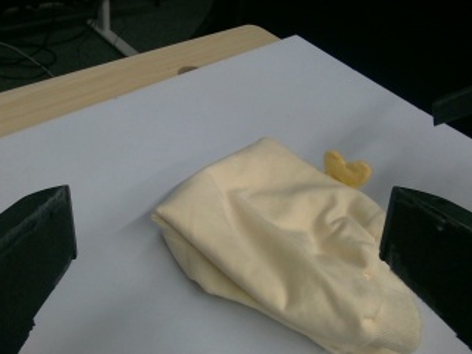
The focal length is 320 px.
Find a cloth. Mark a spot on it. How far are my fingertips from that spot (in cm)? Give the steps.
Where the fingertips would meet: at (226, 198), depth ≈ 11.4 cm
Cloth: at (272, 230), depth ≈ 25.2 cm
Forward = object depth − fingertip depth = 25.2 − 11.4 = 13.8 cm
Right of the fingertips ≈ 4.8 cm
Down from the fingertips ≈ 3.5 cm
Total distance = √(forward² + right² + down²) = √(13.8² + 4.8² + 3.5²) = 15.0 cm
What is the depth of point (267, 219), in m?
0.27
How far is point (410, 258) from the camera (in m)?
0.08
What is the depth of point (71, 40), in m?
1.68
